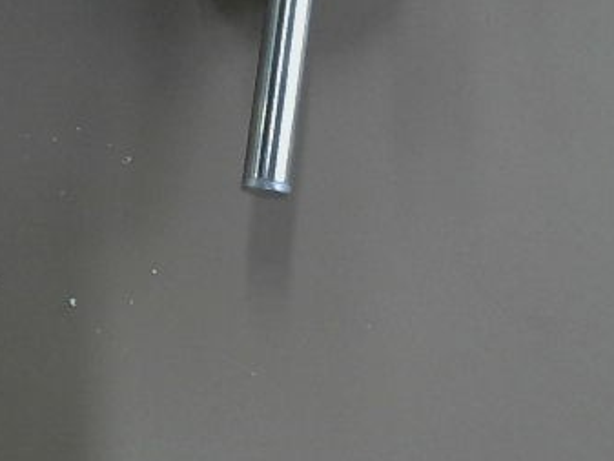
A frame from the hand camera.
(1) Range to the spot at pixel (534,421)?
Solution: about 37.5 centimetres
(2) How far is the spot at pixel (102,179) from me, looking through this camera?
Solution: about 35.9 centimetres
(3) What is the true 3D distance from the spot at pixel (143,441) to the spot at pixel (445,276)?
Solution: about 14.9 centimetres
(4) How far into the scene is the spot at pixel (554,161), counting from the camera?
Solution: about 37.8 centimetres
